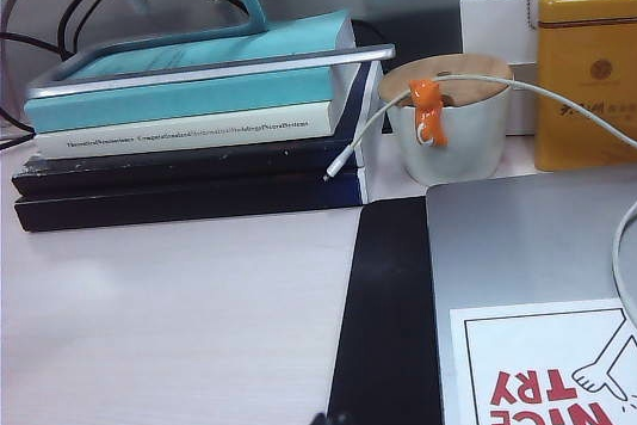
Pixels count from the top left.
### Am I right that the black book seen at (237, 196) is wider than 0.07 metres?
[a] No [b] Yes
a

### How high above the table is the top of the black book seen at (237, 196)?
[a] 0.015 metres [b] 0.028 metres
b

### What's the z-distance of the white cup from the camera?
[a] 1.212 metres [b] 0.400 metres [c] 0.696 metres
b

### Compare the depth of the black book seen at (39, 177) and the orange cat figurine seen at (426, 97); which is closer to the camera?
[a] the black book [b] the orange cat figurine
b

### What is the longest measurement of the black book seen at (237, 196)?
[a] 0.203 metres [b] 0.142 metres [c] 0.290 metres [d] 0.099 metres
c

